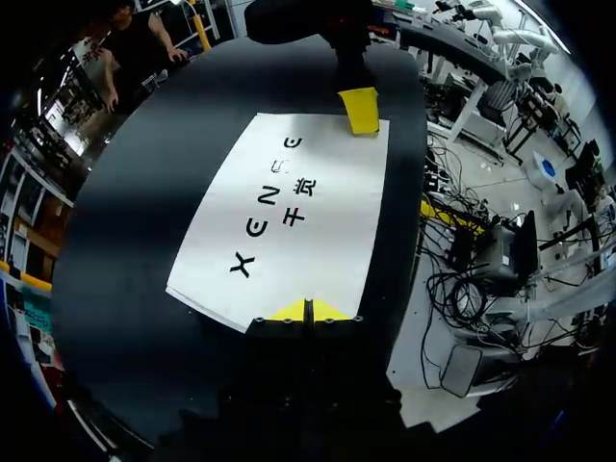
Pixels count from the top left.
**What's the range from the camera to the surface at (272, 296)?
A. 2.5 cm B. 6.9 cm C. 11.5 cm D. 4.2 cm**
C. 11.5 cm

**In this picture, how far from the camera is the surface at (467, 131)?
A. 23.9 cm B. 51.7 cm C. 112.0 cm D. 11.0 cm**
C. 112.0 cm

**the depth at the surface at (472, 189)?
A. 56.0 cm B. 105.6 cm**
B. 105.6 cm

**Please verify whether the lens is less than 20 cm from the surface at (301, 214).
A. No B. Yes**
B. Yes

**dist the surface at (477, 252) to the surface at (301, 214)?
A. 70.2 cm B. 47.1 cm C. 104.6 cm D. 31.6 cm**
C. 104.6 cm

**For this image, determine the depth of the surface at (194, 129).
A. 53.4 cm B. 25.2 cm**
B. 25.2 cm

